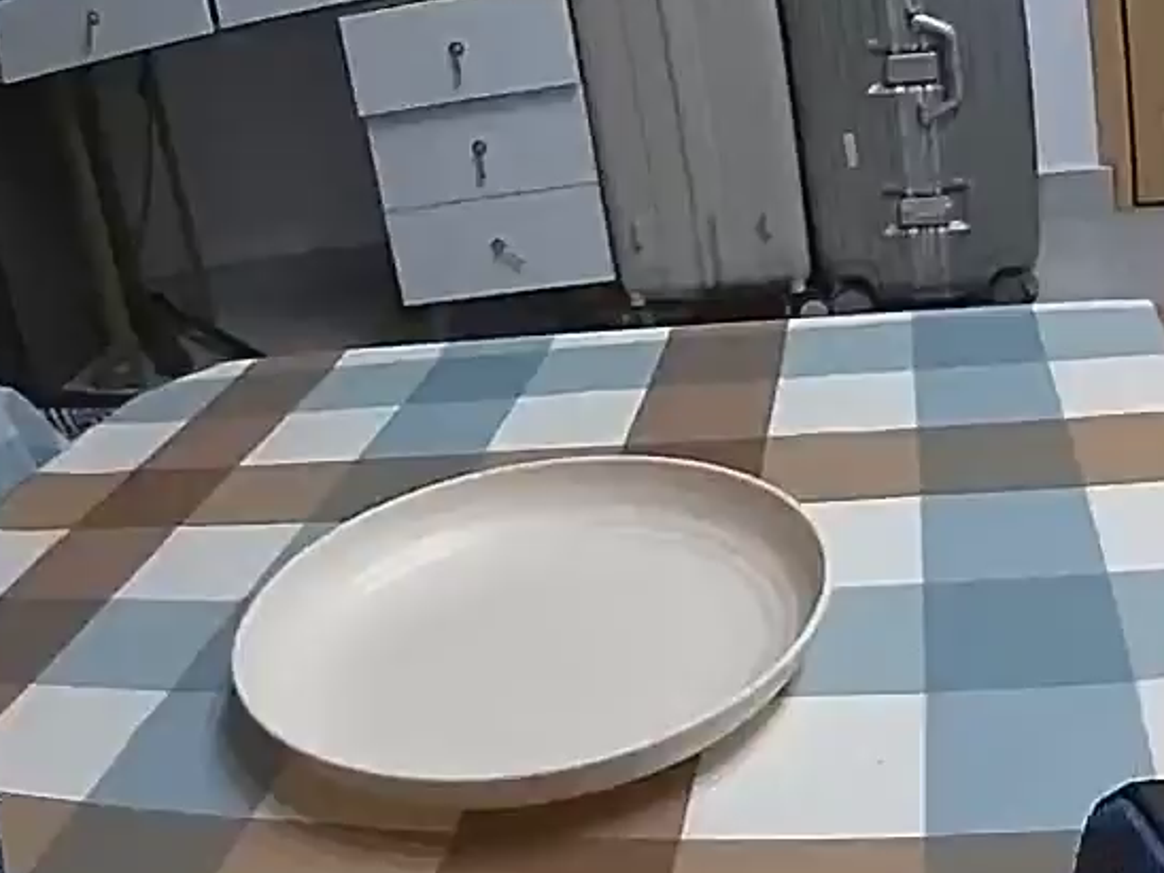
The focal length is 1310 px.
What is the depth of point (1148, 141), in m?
2.24
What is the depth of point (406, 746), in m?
0.40
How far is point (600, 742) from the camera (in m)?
0.38
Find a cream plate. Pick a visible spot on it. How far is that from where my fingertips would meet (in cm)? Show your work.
Where the fingertips would meet: at (548, 793), depth ≈ 12.9 cm
Cream plate: at (542, 627), depth ≈ 44.7 cm
Forward = object depth − fingertip depth = 44.7 − 12.9 = 31.8 cm
Right of the fingertips ≈ 0.1 cm
Down from the fingertips ≈ 3.0 cm
Straight-line distance = √(forward² + right² + down²) = √(31.8² + 0.1² + 3.0²) = 31.9 cm
